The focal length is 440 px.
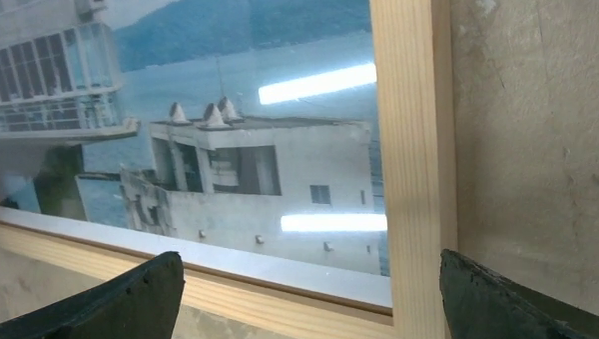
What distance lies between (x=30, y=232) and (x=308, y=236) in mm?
280

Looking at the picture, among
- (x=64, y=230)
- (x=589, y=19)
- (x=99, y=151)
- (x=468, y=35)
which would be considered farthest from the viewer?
(x=64, y=230)

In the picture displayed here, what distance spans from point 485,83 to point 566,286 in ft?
0.248

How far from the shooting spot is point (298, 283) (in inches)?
8.04

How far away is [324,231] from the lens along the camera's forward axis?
0.189m

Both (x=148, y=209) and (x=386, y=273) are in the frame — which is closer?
(x=386, y=273)

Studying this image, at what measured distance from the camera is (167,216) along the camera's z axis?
0.250m

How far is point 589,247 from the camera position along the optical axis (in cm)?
13.8

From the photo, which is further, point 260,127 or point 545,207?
point 260,127

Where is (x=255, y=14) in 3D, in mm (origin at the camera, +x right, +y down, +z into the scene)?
(-18, -63, 180)

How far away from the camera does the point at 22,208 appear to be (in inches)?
14.28

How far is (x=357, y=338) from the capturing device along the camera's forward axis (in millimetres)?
184

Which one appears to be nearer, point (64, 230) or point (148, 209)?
point (148, 209)

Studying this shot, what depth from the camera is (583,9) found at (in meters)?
0.124

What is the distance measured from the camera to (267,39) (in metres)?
0.180

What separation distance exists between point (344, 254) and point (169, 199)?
112 millimetres

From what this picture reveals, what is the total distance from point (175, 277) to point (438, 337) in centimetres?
9.8

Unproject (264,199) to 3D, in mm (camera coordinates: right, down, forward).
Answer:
(-17, 14, 205)

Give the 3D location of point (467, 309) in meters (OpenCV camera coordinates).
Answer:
(0.046, 0.039, 0.116)

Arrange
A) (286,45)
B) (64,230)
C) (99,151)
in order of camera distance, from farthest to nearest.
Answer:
(64,230) > (99,151) > (286,45)

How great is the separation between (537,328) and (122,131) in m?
0.235

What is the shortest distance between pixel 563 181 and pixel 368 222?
0.072m

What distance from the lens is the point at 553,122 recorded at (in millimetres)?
135
